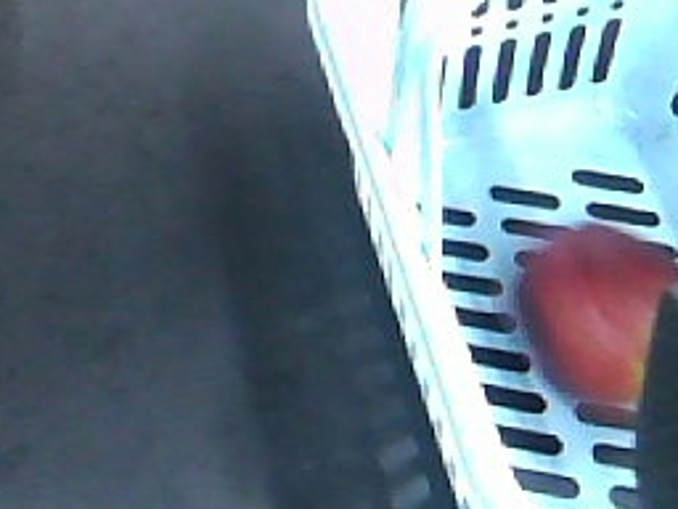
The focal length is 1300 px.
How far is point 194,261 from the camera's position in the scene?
591mm

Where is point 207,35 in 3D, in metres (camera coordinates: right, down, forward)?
(-0.066, -0.110, 0.654)

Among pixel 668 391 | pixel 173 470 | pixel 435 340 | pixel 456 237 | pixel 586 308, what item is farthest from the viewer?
pixel 456 237

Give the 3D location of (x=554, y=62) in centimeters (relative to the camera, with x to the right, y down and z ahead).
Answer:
(9.9, -8.8, 60.5)

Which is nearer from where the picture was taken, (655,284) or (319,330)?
(655,284)

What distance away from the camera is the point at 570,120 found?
2.077ft

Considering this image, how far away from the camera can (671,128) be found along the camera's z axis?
24.39 inches

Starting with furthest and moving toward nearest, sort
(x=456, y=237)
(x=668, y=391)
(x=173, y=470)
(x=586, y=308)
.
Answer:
(x=456, y=237), (x=173, y=470), (x=586, y=308), (x=668, y=391)

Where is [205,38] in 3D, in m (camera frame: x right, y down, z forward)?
(-0.067, -0.108, 0.653)

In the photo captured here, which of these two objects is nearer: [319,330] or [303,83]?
[319,330]

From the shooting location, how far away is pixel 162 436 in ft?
1.81

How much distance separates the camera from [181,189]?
23.95 inches

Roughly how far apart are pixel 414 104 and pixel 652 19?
0.661 feet

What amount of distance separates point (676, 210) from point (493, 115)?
0.301 ft

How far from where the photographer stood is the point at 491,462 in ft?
1.34

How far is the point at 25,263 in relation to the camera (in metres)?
0.59

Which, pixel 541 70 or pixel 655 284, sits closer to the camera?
pixel 655 284

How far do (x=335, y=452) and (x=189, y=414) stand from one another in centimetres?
6.1

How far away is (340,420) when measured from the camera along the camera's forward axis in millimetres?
559

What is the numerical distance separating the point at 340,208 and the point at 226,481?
0.14m

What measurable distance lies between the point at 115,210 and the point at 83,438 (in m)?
0.11

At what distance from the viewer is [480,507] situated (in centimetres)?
40.3

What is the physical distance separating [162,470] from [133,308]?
0.07m
